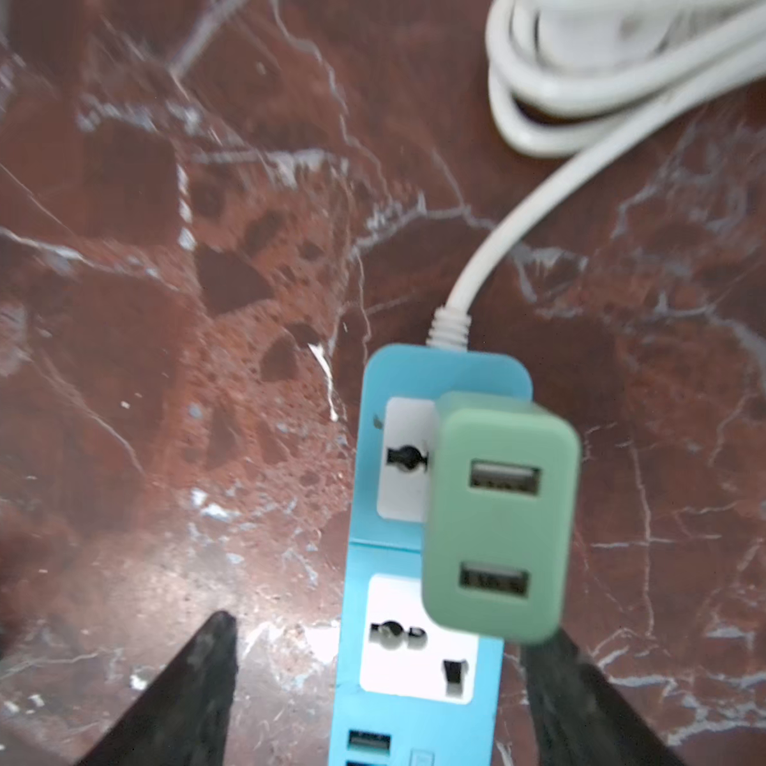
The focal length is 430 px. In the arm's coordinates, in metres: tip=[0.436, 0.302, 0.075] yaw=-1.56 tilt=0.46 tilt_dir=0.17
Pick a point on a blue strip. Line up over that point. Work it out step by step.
Blue strip: at (413, 375)
Where the gripper would land: (377, 564)
Gap right in the picture ≈ 0.012 m
Gap up in the picture ≈ 0.053 m
Picture right, in the arm's axes = (cos(yaw), sin(yaw)) = (cos(-1.56), sin(-1.56)) = (0.011, -1.000)
Picture up, in the arm's axes = (-sin(yaw), cos(yaw)) = (1.000, 0.011)
Move = gap right · picture right + gap up · picture up = 0.012 · (0.011, -1.000) + 0.053 · (1.000, 0.011) = (0.053, -0.011) m
Goal = tip + move = (0.436, 0.302) + (0.053, -0.011) = (0.489, 0.291) m
Length of the move = √(0.053² + (-0.011)²) = 0.054 m
Lined up to begin with (within 0.02 m)? 0.054 ≥ 0.02, so no
